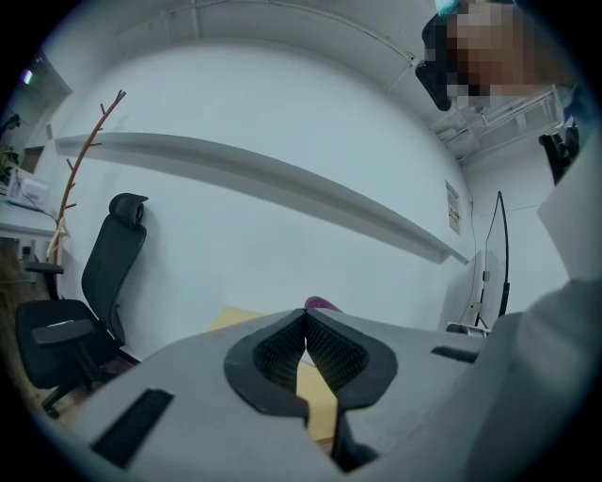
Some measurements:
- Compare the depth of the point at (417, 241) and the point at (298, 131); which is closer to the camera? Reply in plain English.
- Going with the point at (298, 131).
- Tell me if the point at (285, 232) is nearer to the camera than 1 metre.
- Yep
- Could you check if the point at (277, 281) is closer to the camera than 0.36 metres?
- Nope
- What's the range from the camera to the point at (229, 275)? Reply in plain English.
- Its depth is about 0.689 metres.
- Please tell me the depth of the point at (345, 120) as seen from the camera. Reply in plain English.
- 0.790 metres, roughly.
